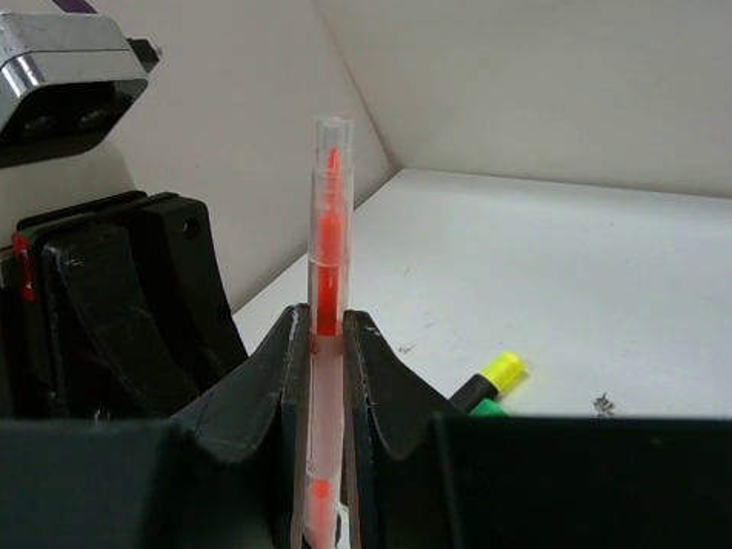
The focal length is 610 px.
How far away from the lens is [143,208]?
197 millimetres

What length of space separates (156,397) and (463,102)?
64.6 centimetres

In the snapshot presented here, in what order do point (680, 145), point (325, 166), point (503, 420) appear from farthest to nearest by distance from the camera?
point (680, 145)
point (325, 166)
point (503, 420)

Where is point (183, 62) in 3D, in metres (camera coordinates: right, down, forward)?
(-0.222, -0.259, 0.712)

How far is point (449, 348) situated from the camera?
0.579 m

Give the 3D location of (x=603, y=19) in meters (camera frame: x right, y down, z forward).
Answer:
(0.216, -0.232, 0.550)

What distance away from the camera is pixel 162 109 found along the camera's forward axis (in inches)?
27.91

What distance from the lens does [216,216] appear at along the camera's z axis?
2.576ft

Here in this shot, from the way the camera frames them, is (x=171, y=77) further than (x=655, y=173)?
Yes

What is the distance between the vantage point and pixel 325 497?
7.06 inches

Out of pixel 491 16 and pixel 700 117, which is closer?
pixel 700 117

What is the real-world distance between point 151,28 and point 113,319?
61.4 centimetres

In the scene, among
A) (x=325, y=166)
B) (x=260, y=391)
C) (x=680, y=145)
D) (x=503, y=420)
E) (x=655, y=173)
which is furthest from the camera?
(x=655, y=173)

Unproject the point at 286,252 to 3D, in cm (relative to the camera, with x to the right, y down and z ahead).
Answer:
(-11.5, -3.1, 86.7)

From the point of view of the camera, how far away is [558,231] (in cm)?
64.9

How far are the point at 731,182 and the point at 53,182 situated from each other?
590 mm

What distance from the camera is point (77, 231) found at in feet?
0.581

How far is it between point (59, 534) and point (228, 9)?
2.614 feet

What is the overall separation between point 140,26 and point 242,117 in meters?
0.167

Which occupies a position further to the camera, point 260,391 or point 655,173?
point 655,173

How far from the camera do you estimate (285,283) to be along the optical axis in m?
0.818

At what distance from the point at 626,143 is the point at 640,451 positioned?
2.164 feet

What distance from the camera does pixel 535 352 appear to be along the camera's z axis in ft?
1.738
